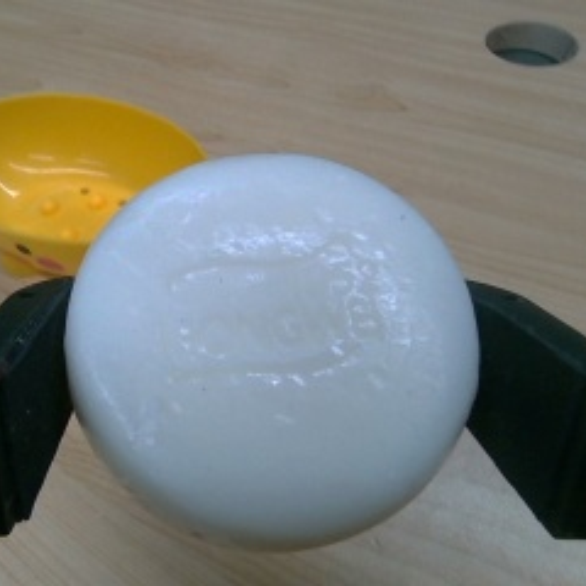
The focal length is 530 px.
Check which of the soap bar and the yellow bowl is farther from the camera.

That's the yellow bowl.

